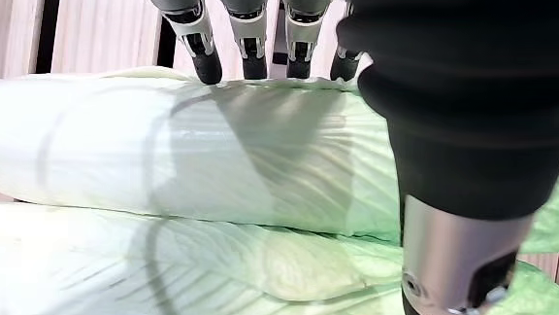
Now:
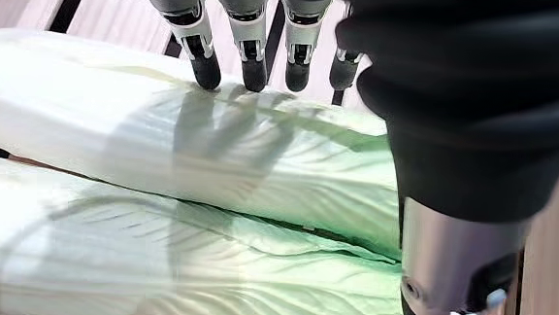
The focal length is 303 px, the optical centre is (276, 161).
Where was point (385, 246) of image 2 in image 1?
hidden
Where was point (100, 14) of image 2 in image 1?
[83, 5]
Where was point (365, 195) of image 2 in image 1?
hidden
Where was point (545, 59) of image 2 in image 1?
on the gripper
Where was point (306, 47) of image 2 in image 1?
on the gripper
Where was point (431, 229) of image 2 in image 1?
on the gripper
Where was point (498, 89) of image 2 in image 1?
on the gripper
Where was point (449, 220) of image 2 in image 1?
on the gripper
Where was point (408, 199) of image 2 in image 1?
on the gripper
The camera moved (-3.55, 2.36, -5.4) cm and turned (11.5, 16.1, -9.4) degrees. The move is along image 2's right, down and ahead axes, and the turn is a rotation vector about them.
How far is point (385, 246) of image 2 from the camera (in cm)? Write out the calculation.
Match in image 1: hidden, so can't triangulate
Estimated depth ≈ 16.1 cm
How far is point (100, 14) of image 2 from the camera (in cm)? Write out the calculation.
Match in image 1: (83, 5)
Lens distortion: small
Corrected for the turn = (83, 5) rotated by (-11.5, -16.1, 9.4) degrees = (-5, 10)
Shift in x = -5 - 100 = -105 px
Pixels from centre = -5 - 276 = -281 px
Depth = (focal length * move right - pixels from centre * move ahead) / shift = (303 * (-3.55) - (-281) * (-5.4)) / (-105) = (-1075.65 - 1517.4) / (-105) = -2593.05 / (-105) = 24.7 cm
